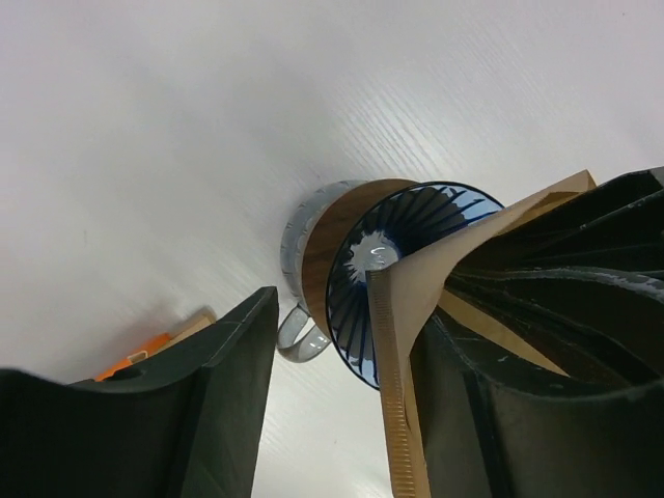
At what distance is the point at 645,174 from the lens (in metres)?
0.127

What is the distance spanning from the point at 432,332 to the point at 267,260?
21.8 centimetres

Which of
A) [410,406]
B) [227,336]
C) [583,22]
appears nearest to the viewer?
[227,336]

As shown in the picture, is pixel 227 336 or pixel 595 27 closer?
pixel 227 336

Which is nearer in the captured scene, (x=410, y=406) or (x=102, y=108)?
(x=410, y=406)

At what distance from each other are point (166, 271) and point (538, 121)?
0.326 m

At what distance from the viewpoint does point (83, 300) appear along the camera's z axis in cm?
28.8

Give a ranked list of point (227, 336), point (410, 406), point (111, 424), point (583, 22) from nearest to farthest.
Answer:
point (111, 424) < point (227, 336) < point (410, 406) < point (583, 22)

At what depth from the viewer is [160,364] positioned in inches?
3.16

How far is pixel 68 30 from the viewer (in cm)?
26.1

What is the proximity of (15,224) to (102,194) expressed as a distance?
0.059 metres

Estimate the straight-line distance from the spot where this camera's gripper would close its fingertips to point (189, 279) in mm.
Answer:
189

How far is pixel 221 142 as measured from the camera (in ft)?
0.956

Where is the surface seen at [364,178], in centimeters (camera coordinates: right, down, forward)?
(2.1, -5.5, 31.8)

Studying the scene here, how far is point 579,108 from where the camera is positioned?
349 mm

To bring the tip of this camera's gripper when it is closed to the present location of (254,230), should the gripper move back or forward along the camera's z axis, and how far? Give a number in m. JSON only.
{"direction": "forward", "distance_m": 0.157}

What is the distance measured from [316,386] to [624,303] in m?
0.281

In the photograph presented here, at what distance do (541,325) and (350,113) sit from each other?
0.232 m

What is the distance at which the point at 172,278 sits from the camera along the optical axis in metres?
0.299

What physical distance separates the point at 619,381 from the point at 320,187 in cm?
24.4

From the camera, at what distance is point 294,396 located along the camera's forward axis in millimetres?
334

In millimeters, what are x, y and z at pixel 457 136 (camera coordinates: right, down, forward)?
(97, -92, 329)

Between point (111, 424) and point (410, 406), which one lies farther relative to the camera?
point (410, 406)

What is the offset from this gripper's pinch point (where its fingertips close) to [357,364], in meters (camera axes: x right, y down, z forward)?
(0.008, 0.032, 0.029)

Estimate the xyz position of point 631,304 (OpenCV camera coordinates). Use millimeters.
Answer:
(63, 12, 85)

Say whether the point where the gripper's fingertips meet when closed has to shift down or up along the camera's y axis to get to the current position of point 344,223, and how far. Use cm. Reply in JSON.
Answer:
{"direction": "up", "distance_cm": 3.3}

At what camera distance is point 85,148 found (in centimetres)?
27.4
